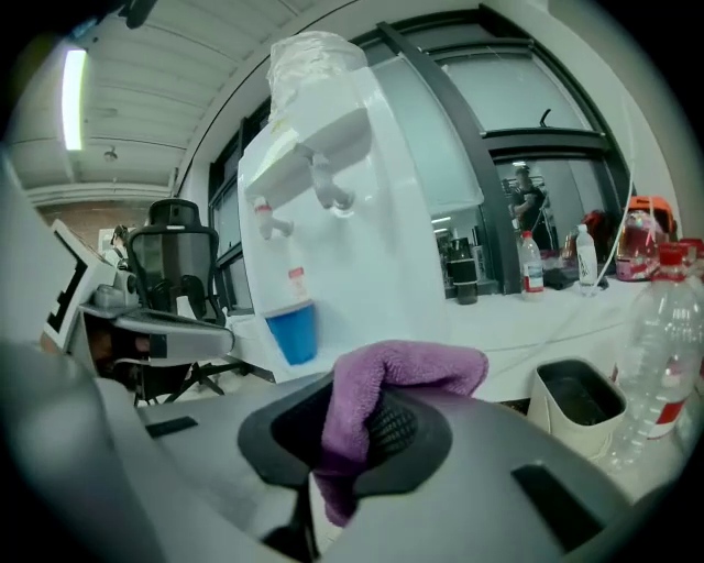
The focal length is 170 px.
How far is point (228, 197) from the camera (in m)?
1.50
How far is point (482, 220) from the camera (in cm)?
59.3
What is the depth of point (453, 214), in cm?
65.2
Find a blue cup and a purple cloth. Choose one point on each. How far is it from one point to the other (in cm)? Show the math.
Blue cup: at (292, 326), depth ~ 19.5 cm
Purple cloth: at (455, 370), depth ~ 6.8 cm
Offset in the image plane ~ 12.4 cm
Depth offset = 19.5 - 6.8 = 12.7 cm
Distance = sqrt(offset in the image plane**2 + depth offset**2) = sqrt(12.4**2 + 12.7**2) = 17.7 cm
